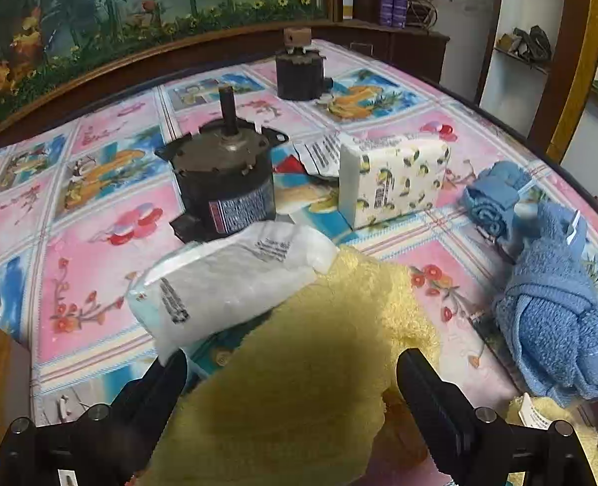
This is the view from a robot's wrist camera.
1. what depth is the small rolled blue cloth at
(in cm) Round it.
Estimated at 18 centimetres.
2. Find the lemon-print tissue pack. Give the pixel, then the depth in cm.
x=390, y=178, 17 centimetres
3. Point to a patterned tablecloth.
x=97, y=257
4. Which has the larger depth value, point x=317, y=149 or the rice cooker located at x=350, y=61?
This image doesn't seem to have a rice cooker in it.
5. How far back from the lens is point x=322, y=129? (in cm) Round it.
Looks like 29 centimetres.
